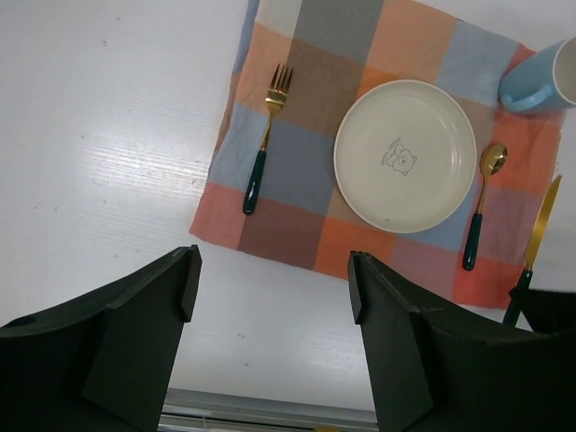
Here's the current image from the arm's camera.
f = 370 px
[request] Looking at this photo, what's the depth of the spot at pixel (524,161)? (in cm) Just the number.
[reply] 52.2
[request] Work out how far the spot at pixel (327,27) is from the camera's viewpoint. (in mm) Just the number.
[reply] 468
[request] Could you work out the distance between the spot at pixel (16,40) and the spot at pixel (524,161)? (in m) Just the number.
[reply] 0.673
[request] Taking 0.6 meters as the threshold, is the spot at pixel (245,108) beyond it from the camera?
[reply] Nope.
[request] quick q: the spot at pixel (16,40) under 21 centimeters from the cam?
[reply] Nope.
